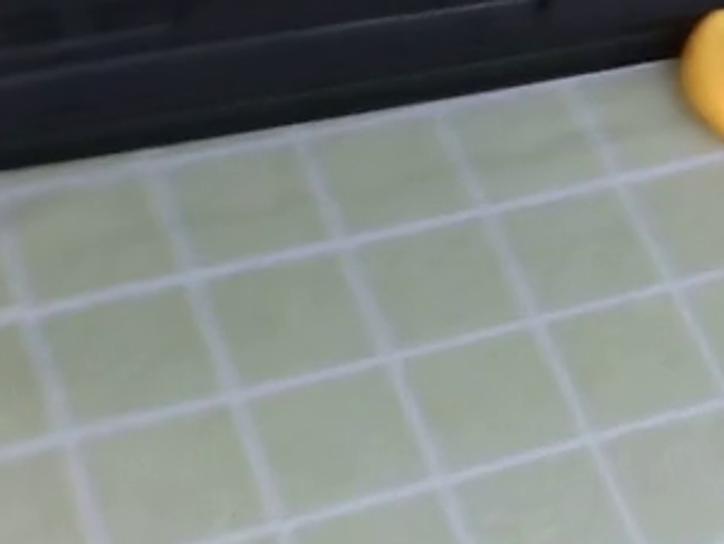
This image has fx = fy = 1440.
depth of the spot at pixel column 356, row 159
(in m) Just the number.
0.456
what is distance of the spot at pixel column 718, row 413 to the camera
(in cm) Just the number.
43.4
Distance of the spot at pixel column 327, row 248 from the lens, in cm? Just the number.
43.8
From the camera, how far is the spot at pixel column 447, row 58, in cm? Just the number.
45.9
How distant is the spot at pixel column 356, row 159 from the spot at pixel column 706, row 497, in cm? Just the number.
14.7
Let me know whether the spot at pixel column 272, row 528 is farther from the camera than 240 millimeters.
Yes.
